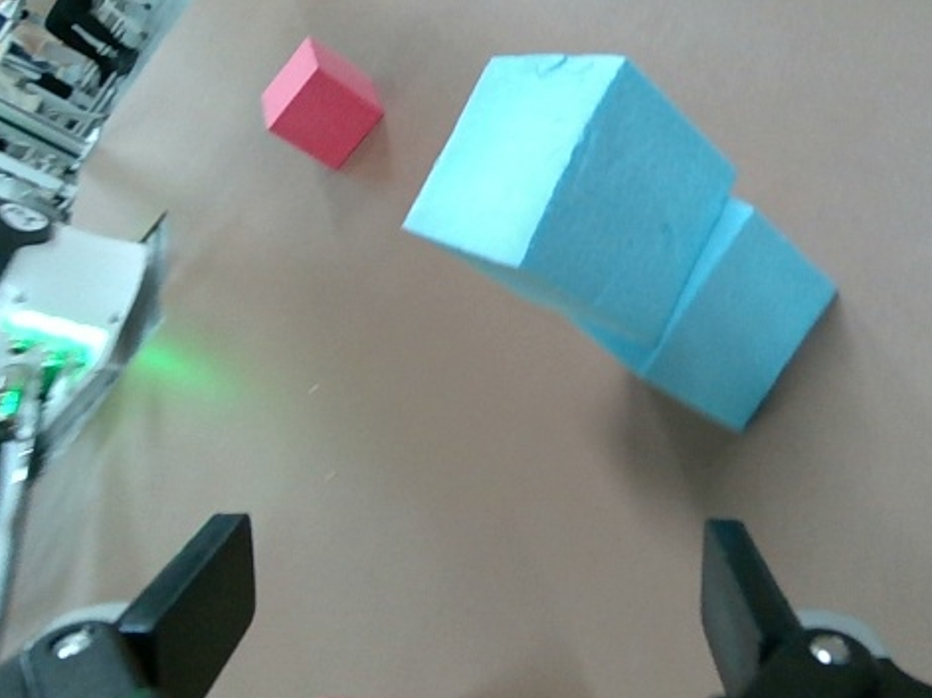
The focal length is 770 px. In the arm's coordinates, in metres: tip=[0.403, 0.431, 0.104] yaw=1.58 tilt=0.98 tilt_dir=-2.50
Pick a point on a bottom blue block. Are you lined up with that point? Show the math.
Bottom blue block: at (746, 319)
Spot straight below the gripper: (744, 605)
Offset right in the picture ≈ 0.033 m
Offset up in the picture ≈ 0.074 m
Picture right, in the arm's axes = (cos(yaw), sin(yaw)) = (cos(1.58), sin(1.58)) = (-0.009, 1.000)
Picture up, in the arm's axes = (-sin(yaw), cos(yaw)) = (-1.000, -0.009)
Move = offset right × picture right + offset up × picture up = 0.033 × (-0.009, 1.000) + 0.074 × (-1.000, -0.009) = (-0.074, 0.032) m
New position = tip + move = (0.403, 0.431) + (-0.074, 0.032) = (0.329, 0.463) m
Length of the move = √((-0.074)² + 0.032²) = 0.081 m
Lined up (within 0.02 m)? 0.081 ≥ 0.02, so no
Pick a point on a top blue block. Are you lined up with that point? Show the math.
Top blue block: at (574, 202)
Spot straight below the gripper: (744, 605)
Offset right in the picture ≈ 0.028 m, after correcting for the viewing angle (in raw pixels, the point is left of the landing spot)
Offset up in the picture ≈ 0.077 m
Picture right, in the arm's axes = (cos(yaw), sin(yaw)) = (cos(1.58), sin(1.58)) = (-0.009, 1.000)
Picture up, in the arm's axes = (-sin(yaw), cos(yaw)) = (-1.000, -0.009)
Move = offset right × picture right + offset up × picture up = 0.028 × (-0.009, 1.000) + 0.077 × (-1.000, -0.009) = (-0.077, 0.027) m
New position = tip + move = (0.403, 0.431) + (-0.077, 0.027) = (0.326, 0.458) m
Length of the move = √((-0.077)² + 0.027²) = 0.082 m
Lined up (within 0.02 m)? 0.082 ≥ 0.02, so no
